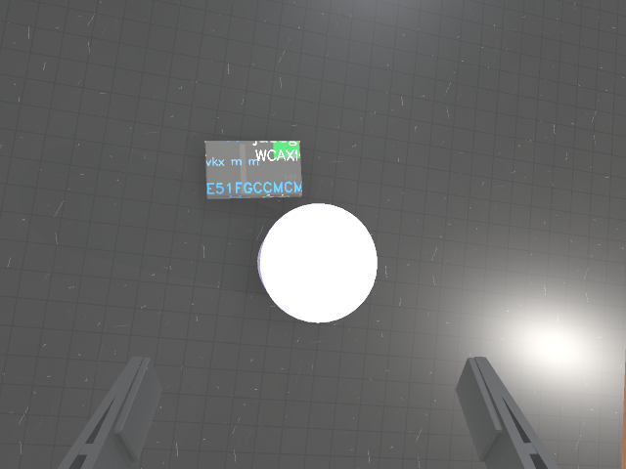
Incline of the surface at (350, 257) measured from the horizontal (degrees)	0°
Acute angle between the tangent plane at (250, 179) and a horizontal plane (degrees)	0°
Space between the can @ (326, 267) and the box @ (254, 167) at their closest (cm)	2.2 cm
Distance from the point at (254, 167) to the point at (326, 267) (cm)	13.6 cm
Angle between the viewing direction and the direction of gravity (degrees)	10°
